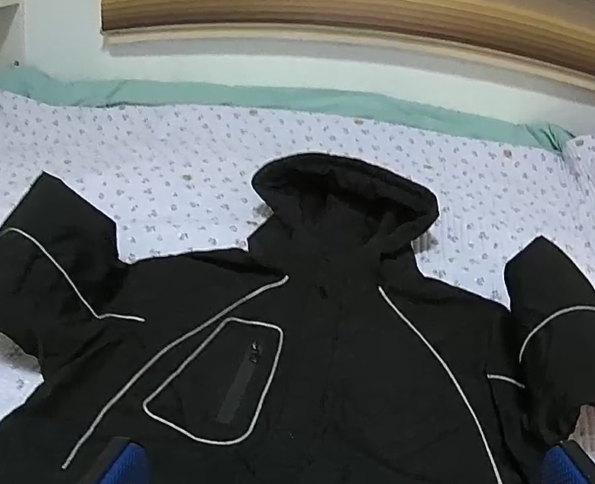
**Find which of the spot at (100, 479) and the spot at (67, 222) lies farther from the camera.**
spot at (67, 222)

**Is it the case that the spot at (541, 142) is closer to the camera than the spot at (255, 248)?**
No.

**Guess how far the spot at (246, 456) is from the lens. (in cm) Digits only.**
36.1

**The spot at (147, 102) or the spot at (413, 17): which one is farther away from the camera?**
spot at (147, 102)

